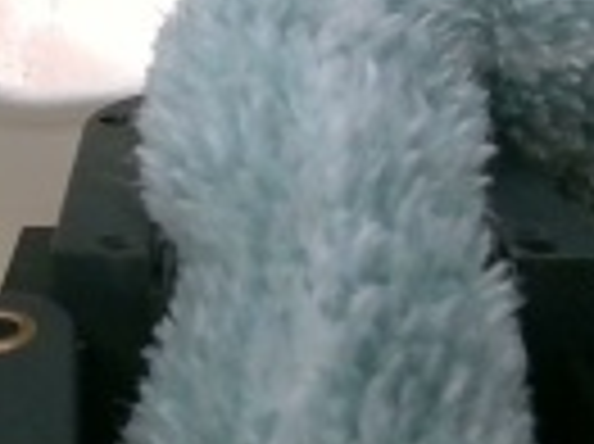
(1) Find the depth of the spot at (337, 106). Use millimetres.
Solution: 71 mm
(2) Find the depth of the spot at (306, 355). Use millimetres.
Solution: 65 mm
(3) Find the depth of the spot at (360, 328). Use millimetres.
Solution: 65 mm
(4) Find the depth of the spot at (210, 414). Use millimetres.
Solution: 66 mm
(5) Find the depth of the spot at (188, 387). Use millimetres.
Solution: 68 mm
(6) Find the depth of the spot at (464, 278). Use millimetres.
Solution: 69 mm
